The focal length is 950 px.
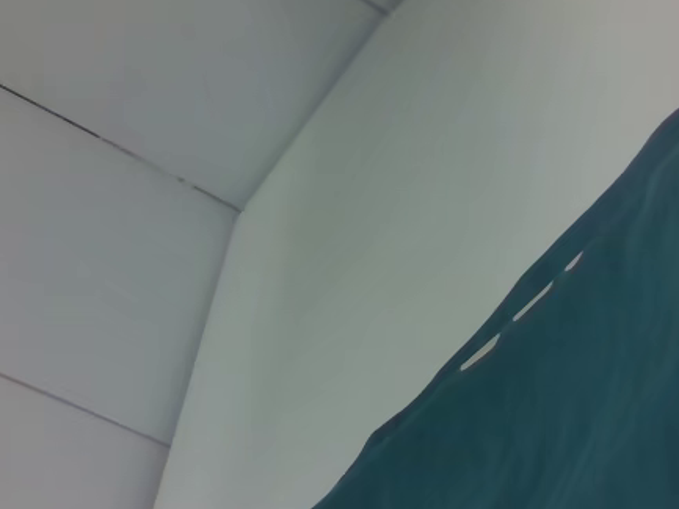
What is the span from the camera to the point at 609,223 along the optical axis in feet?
1.526

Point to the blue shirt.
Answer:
(577,505)

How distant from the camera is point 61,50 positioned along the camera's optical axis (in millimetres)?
1129

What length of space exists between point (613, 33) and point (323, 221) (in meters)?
0.418

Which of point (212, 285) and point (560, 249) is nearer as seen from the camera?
point (560, 249)

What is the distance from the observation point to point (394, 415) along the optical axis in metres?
0.576

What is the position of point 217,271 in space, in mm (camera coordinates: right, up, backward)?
(-162, -23, -1253)

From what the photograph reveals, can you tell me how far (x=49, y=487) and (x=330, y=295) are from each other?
41.0 cm

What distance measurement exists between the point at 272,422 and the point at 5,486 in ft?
1.157

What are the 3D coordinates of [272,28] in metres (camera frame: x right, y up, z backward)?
(-0.077, 0.256, -1.094)

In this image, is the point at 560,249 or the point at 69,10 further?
the point at 69,10

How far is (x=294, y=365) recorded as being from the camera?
2.637 ft

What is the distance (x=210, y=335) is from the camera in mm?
1155

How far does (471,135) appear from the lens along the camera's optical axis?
0.681 metres

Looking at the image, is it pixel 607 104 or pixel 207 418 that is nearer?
pixel 607 104

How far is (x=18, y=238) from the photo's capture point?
3.645 feet

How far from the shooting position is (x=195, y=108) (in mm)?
1181

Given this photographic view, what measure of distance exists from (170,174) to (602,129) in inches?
33.09
